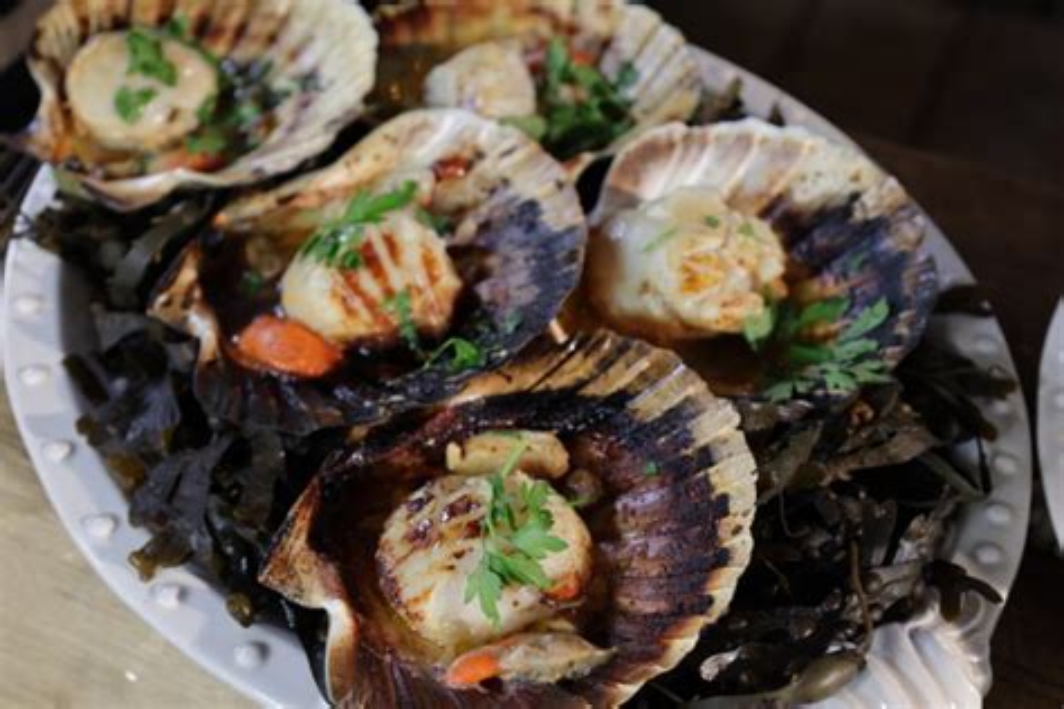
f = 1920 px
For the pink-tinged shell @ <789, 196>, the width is 4 in.
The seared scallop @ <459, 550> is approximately 2 in in width.
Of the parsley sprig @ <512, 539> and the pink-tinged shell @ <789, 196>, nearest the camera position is the parsley sprig.
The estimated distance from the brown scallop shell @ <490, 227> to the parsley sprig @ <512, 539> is 5 in.
